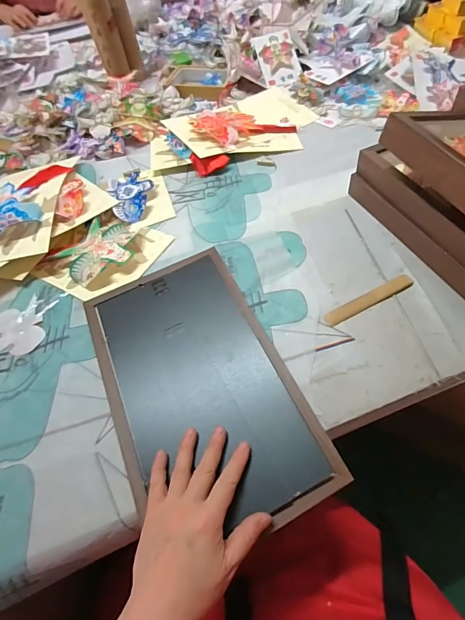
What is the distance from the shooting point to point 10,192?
630mm

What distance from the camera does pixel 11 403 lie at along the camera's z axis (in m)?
0.498

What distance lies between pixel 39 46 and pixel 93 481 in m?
1.230

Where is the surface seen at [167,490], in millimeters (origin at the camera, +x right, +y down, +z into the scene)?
(-60, 171, 363)

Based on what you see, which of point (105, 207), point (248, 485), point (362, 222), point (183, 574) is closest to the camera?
point (183, 574)

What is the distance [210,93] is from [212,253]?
57.8cm

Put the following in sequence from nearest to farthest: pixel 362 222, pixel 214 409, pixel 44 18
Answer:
pixel 214 409
pixel 362 222
pixel 44 18

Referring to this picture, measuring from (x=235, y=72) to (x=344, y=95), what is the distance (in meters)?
0.277

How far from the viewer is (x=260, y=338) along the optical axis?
17.47 inches

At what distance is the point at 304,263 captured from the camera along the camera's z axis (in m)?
0.558

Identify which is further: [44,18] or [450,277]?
[44,18]

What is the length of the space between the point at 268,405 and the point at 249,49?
3.253 ft

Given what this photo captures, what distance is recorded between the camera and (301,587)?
43.4 centimetres

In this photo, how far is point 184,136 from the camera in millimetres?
716

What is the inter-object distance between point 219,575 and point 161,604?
0.047 m

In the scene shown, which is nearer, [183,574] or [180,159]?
[183,574]

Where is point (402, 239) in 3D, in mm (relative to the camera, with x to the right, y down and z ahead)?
(278, -117, 551)

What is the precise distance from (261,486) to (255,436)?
0.156 feet

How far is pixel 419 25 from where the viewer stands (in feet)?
2.873

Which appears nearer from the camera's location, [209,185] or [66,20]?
[209,185]

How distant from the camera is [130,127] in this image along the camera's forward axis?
0.793 meters

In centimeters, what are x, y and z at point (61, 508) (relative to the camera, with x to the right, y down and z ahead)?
(-18.4, 21.3, 42.4)

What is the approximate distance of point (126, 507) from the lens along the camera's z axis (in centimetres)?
41.5
